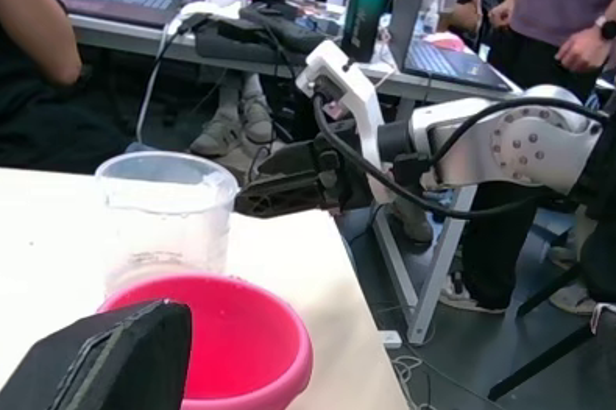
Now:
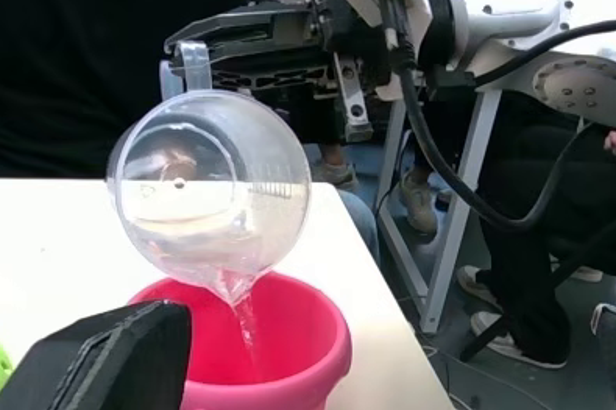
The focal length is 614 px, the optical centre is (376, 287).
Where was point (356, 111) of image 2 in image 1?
moved
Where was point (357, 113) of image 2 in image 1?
moved
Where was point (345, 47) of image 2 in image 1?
moved
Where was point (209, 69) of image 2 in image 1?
moved
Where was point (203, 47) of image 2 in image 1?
moved
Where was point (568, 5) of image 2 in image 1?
moved
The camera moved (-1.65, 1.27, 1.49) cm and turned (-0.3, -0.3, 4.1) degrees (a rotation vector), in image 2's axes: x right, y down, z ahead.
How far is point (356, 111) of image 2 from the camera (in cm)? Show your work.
In image 1: it moved, so can't triangulate
Depth ~ 29.3 cm
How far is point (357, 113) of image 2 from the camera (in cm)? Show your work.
In image 1: it moved, so can't triangulate
Depth ~ 29.3 cm
